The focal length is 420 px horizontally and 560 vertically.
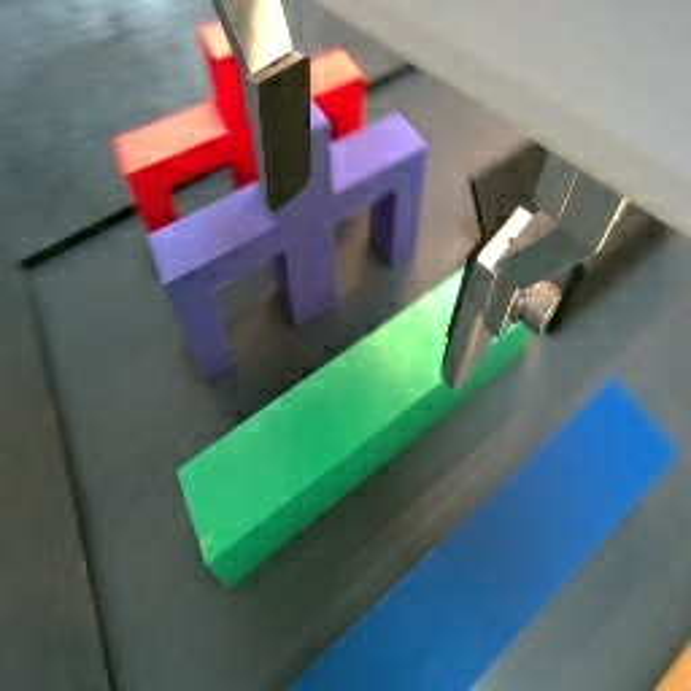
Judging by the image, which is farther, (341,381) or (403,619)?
(341,381)

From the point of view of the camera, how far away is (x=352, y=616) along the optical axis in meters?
0.198

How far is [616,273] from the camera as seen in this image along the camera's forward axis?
27.2 centimetres

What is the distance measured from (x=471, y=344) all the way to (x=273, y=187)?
9.2 cm

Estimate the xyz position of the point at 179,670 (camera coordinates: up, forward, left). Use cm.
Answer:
(-11.0, 19.0, 7.2)

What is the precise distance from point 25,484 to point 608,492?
0.897ft

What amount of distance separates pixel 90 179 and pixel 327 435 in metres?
0.239

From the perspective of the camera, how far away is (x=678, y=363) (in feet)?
0.830

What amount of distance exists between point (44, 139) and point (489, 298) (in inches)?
12.63

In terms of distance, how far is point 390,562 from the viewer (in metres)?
0.208

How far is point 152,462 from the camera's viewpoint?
23.4 cm

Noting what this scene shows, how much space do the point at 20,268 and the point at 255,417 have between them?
8.35 inches

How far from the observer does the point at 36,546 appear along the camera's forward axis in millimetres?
193

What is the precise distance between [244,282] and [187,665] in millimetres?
173

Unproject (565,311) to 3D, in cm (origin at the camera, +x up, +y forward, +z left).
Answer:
(1.6, 24.9, -13.5)

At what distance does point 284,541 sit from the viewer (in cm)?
21.1

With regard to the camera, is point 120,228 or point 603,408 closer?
point 603,408

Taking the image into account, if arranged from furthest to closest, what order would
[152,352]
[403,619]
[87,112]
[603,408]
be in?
[87,112] → [152,352] → [603,408] → [403,619]

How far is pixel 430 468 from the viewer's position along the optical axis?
0.229 m

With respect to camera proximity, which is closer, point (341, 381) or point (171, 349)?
point (341, 381)

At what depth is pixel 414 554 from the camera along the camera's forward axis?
209 mm

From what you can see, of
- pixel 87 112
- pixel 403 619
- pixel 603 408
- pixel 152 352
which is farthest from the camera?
pixel 87 112

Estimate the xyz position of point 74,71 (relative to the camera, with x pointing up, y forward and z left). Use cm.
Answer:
(14.8, 29.7, 18.7)
